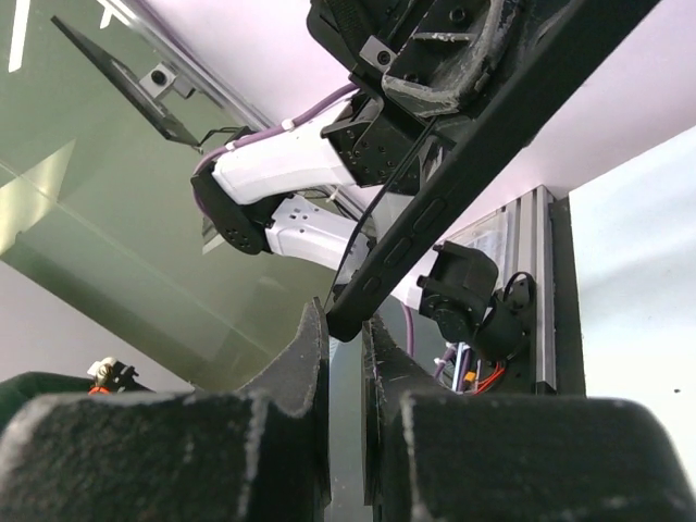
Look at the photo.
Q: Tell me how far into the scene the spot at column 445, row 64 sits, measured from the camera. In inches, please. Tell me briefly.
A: I'd estimate 6.5 in.
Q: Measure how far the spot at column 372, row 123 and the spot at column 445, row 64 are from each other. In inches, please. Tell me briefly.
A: I get 5.3 in.
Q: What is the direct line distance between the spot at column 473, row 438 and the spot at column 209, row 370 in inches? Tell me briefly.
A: Looks like 78.7 in.
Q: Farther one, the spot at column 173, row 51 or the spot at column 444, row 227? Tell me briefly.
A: The spot at column 173, row 51, I'd say.
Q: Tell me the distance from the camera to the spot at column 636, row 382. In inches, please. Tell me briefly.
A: Close to 14.6 in.
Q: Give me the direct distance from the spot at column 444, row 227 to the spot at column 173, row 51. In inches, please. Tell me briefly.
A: 29.9 in or so.
